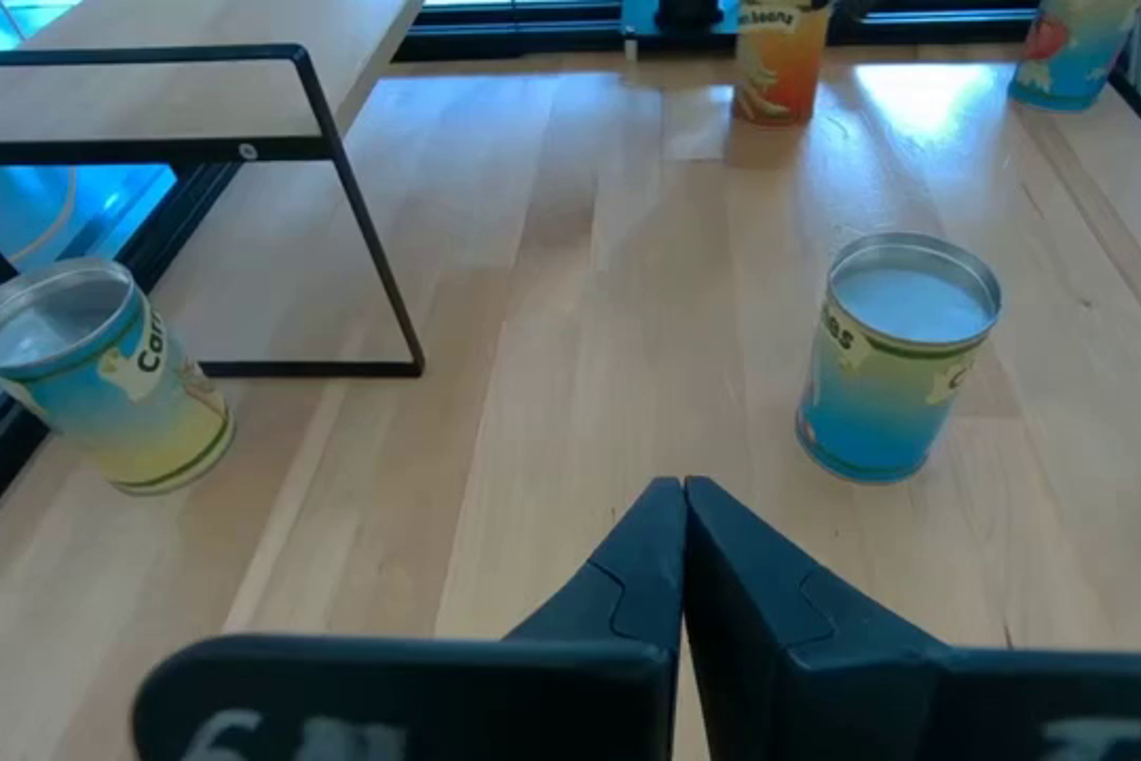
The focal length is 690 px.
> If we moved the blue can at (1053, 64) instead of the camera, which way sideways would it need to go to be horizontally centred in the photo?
Left
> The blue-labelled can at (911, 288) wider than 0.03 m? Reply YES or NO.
YES
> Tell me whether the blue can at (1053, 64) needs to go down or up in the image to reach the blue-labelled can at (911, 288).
Down
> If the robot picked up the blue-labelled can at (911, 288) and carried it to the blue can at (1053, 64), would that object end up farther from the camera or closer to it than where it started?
Farther
